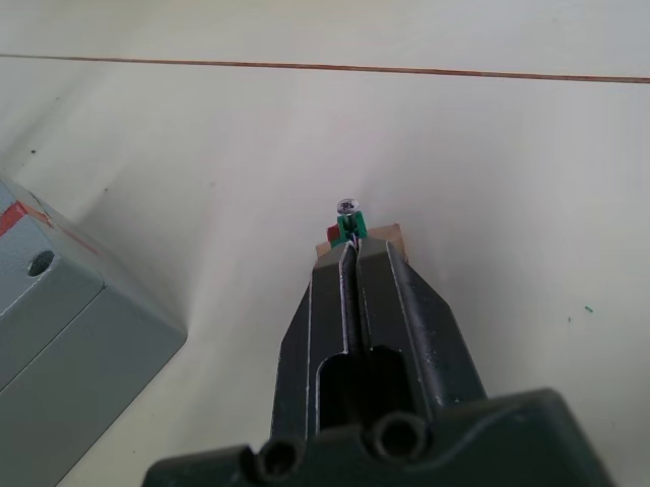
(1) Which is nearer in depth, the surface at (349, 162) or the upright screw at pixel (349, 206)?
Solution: The closer one is the upright screw at pixel (349, 206).
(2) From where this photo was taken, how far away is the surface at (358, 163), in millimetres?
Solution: 148 millimetres or so.
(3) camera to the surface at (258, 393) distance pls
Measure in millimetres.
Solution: Its depth is about 107 millimetres.
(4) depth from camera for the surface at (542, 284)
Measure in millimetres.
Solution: 111 millimetres from the camera.
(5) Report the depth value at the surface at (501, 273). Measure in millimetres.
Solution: Its depth is about 114 millimetres.
